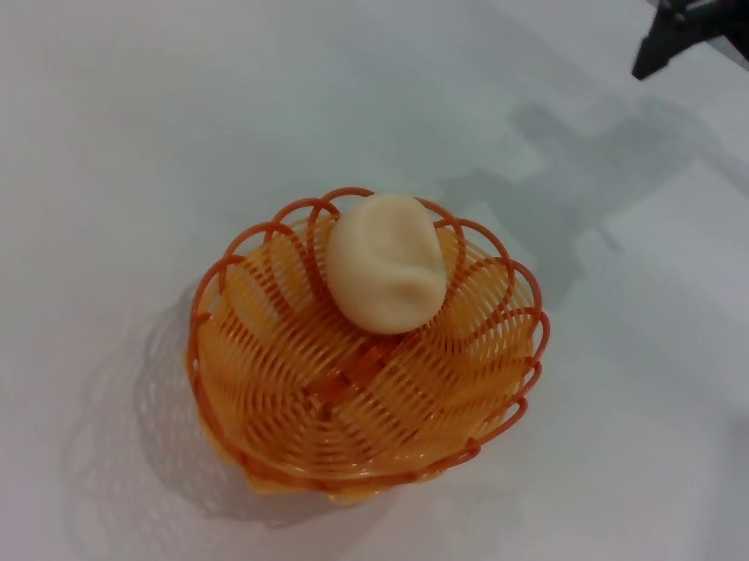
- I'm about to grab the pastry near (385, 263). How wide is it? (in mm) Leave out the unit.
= 53
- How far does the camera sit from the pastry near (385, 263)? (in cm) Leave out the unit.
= 30.0
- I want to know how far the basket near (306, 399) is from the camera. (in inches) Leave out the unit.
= 11.2
